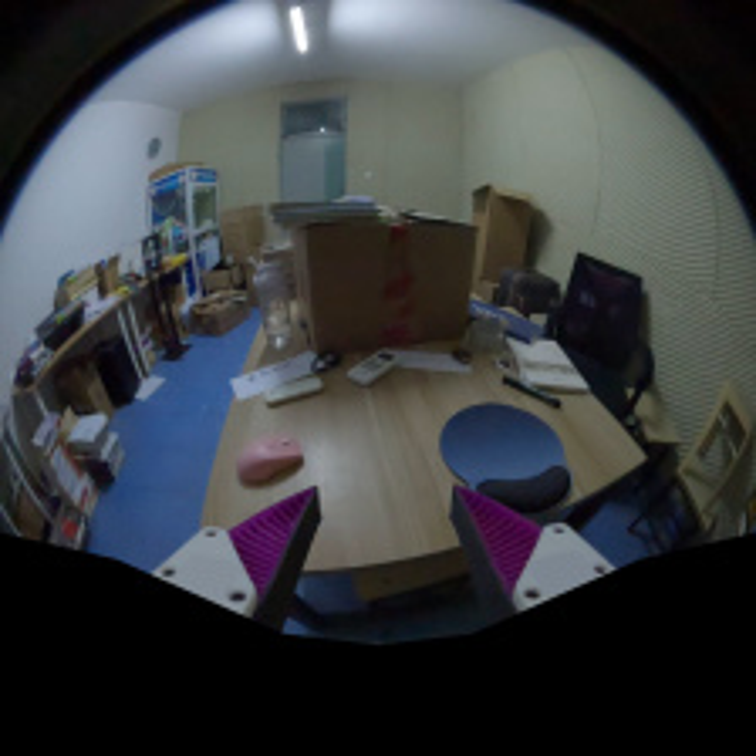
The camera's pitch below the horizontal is 34 deg.
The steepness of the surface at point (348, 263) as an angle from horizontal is 89 deg.
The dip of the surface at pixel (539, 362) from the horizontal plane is 2 deg.
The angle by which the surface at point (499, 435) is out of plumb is 90 deg.
